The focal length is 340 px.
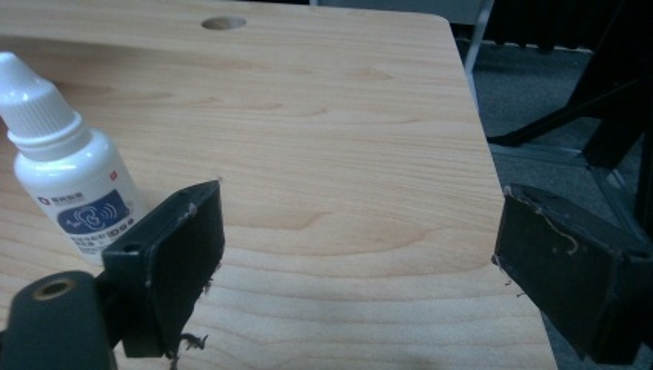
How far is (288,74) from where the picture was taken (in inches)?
10.94

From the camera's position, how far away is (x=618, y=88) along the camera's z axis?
0.994 metres

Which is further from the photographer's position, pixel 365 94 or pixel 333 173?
pixel 365 94

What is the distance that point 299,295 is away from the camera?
0.437 feet

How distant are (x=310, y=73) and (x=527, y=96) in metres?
1.524

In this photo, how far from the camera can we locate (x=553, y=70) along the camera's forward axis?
5.520 feet

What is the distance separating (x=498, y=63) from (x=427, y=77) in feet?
5.702

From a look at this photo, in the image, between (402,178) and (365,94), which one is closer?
(402,178)

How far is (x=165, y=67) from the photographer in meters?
0.285

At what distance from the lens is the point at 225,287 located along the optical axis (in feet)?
0.443

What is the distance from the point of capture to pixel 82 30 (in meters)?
0.344

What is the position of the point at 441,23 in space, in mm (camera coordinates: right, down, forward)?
(132, -184, 382)

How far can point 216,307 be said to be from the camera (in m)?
0.128

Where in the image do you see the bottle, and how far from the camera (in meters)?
[66,178], 0.109 meters

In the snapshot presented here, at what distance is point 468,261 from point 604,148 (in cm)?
129.8

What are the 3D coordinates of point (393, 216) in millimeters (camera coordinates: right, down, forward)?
(33, 16, 165)

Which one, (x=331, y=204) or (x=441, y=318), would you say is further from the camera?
(x=331, y=204)

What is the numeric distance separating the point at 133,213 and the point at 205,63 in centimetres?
19.7
